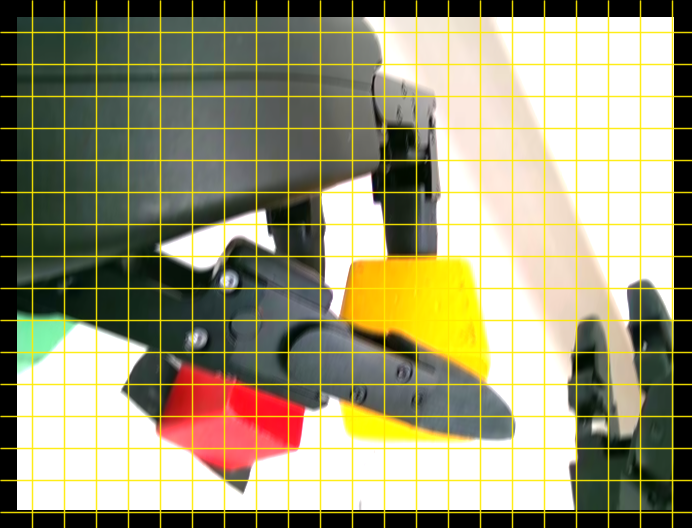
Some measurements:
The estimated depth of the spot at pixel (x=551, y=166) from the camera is 0.59 meters.
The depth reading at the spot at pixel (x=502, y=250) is 0.69 meters.
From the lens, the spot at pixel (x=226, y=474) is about 0.20 meters away.
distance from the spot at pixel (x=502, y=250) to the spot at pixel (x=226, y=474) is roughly 0.60 meters
